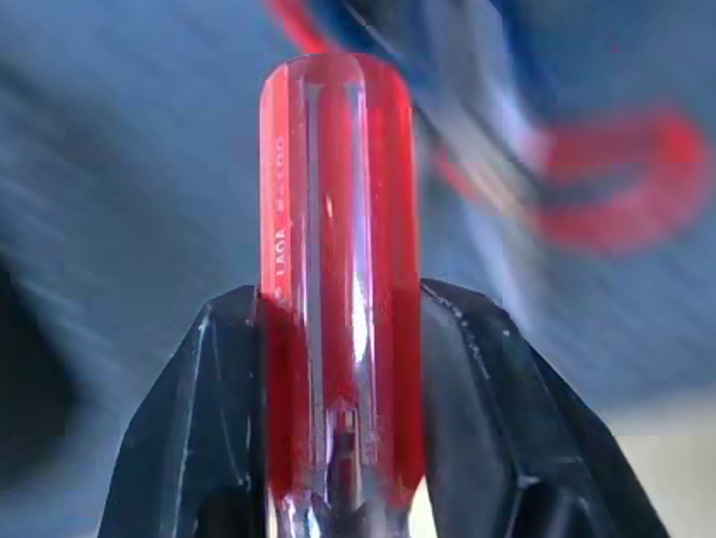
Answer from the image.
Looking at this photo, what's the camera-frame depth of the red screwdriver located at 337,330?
I'd estimate 3.6 inches.
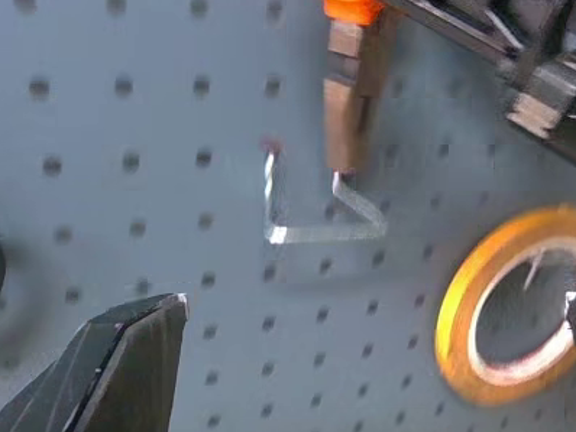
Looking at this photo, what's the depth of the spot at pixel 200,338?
I'd estimate 9.8 inches.
